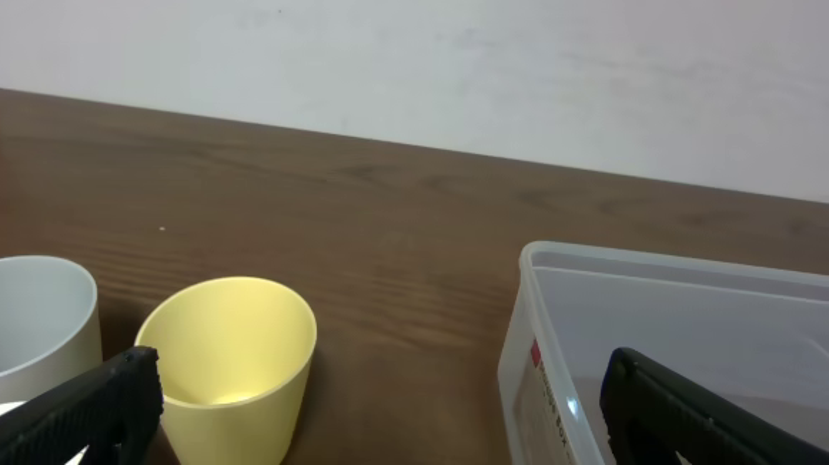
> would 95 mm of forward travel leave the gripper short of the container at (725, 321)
Yes
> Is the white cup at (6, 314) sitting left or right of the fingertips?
Left
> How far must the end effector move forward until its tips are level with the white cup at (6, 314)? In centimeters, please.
11.7 cm
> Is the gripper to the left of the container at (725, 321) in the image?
Yes
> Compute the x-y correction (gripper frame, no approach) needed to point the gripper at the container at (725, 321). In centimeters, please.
Right by 22.3 cm and down by 11.9 cm
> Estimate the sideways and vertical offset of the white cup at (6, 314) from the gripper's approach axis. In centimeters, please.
Left by 18.9 cm and down by 7.9 cm
